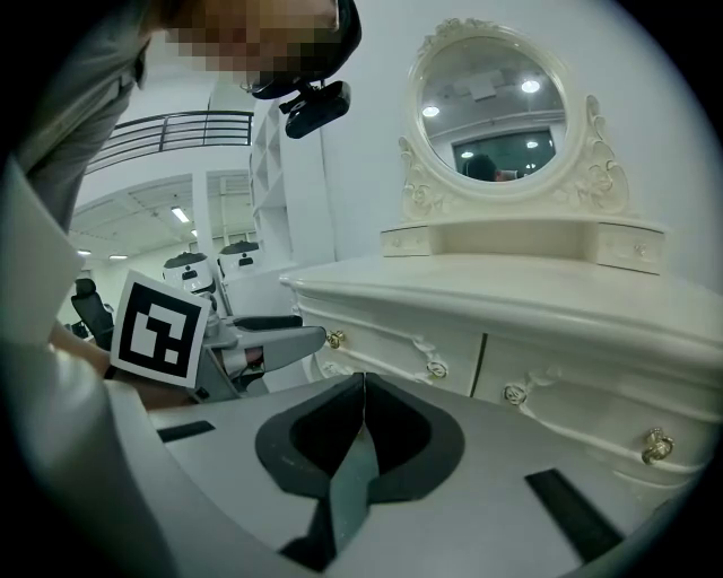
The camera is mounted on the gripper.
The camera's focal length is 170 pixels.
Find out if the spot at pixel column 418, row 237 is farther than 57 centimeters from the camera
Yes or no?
no
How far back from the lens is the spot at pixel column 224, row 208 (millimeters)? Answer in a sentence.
The spot at pixel column 224, row 208 is at a depth of 3097 millimeters.
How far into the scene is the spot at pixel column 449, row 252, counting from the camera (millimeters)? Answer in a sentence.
The spot at pixel column 449, row 252 appears at a camera distance of 462 millimeters.
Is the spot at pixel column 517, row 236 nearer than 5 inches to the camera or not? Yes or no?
no
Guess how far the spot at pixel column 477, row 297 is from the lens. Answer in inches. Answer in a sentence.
From where the picture was taken, the spot at pixel column 477, row 297 is about 4.9 inches away.
